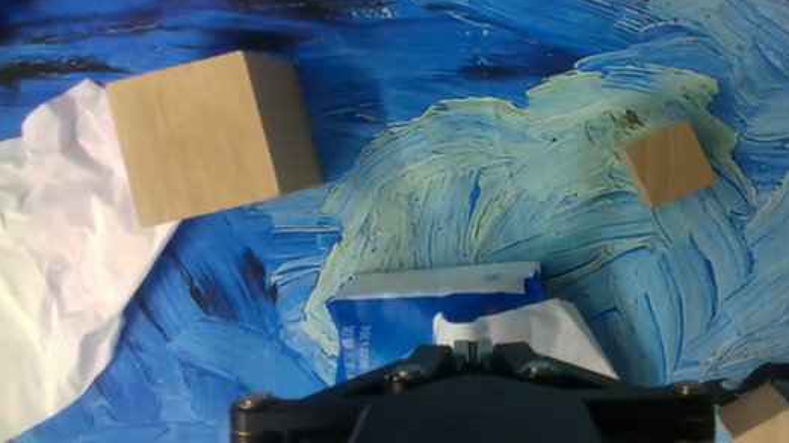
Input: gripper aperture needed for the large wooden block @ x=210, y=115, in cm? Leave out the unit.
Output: 7.8
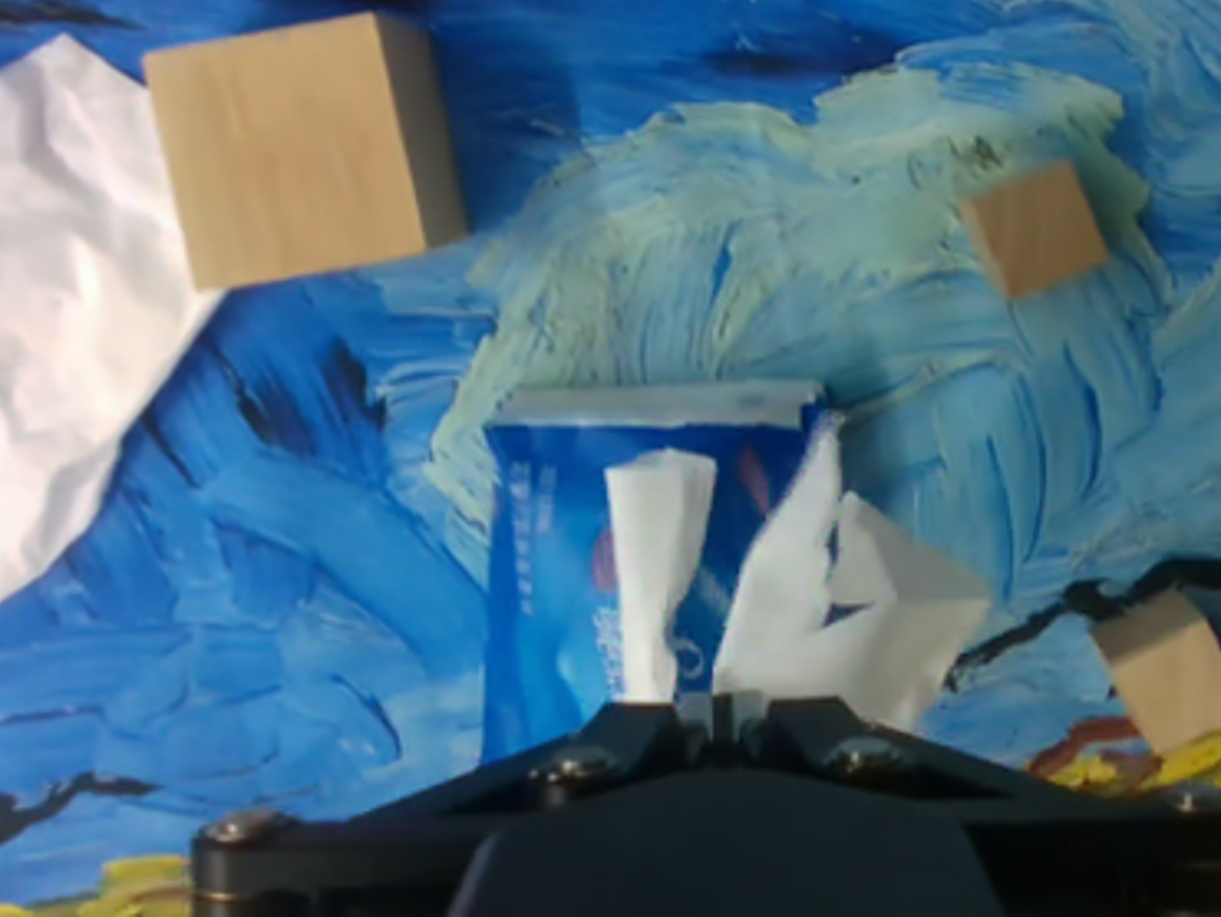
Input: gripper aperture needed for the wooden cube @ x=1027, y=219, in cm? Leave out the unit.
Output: 3.2
